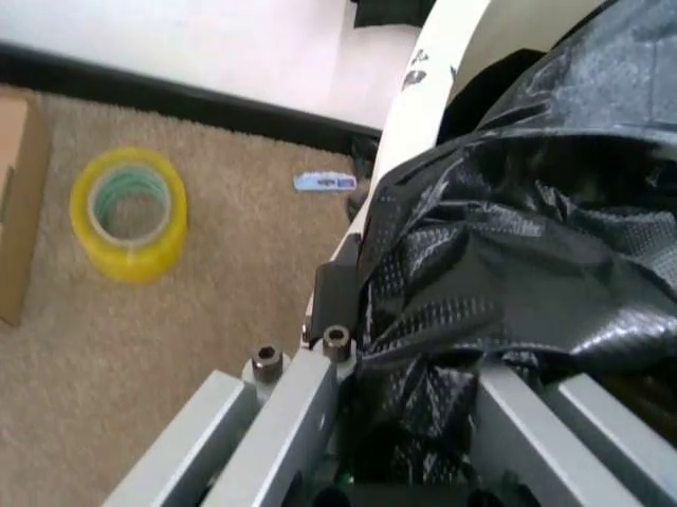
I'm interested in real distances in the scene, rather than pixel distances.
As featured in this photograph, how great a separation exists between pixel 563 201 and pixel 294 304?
0.405 m

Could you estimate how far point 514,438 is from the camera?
0.227 ft

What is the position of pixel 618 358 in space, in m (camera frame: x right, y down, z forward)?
(0.064, 0.017, 0.077)

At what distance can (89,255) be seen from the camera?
391 millimetres

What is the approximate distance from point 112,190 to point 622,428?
1.630 ft

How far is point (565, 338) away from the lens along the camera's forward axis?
0.255ft

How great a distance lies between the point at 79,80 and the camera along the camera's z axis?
17.57 inches

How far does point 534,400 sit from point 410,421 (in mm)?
27

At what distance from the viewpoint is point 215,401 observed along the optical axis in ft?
0.249

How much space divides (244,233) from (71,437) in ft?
0.845

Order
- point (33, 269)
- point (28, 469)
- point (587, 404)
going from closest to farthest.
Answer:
point (587, 404), point (28, 469), point (33, 269)

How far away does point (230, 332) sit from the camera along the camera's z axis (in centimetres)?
43.7

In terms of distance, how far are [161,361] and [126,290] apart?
7.9cm

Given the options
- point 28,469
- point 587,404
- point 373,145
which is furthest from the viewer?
point 373,145

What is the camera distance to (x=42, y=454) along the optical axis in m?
0.334

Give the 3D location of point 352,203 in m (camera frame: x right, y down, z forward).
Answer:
(0.026, -0.066, 0.570)

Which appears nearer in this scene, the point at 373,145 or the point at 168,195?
the point at 168,195

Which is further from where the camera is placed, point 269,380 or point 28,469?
point 28,469

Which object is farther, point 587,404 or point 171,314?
point 171,314

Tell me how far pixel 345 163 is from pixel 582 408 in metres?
0.538

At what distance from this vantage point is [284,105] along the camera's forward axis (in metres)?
0.520

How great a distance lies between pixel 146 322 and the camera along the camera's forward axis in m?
0.407

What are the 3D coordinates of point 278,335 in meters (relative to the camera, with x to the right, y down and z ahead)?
(-0.078, 0.079, 0.456)
